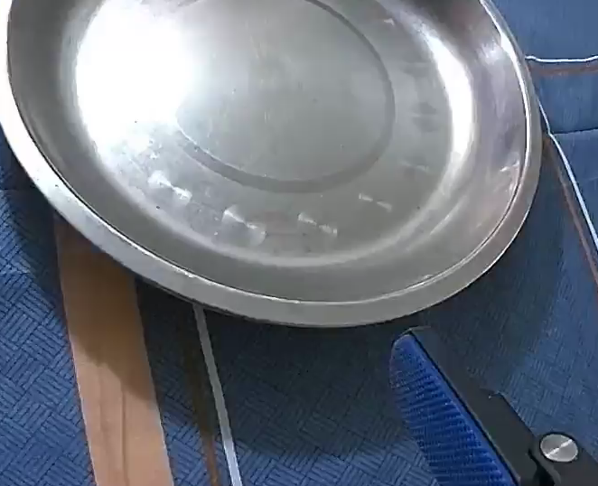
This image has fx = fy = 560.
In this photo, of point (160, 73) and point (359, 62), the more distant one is point (359, 62).
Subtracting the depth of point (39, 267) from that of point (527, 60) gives 12 cm.
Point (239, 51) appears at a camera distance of 23 cm.
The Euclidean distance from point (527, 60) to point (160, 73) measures 21 cm.
